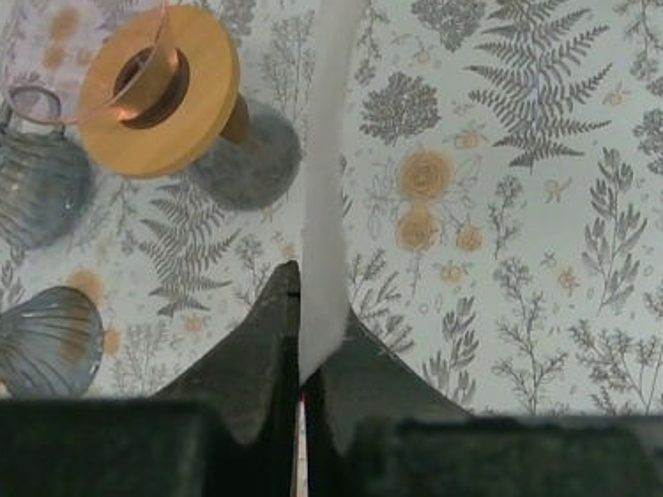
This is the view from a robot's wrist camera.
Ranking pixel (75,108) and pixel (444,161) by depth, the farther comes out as pixel (444,161).
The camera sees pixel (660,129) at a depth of 0.45 m.
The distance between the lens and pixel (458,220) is 0.49 m.
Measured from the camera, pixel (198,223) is 0.57 m away.
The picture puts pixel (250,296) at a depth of 0.54 m.
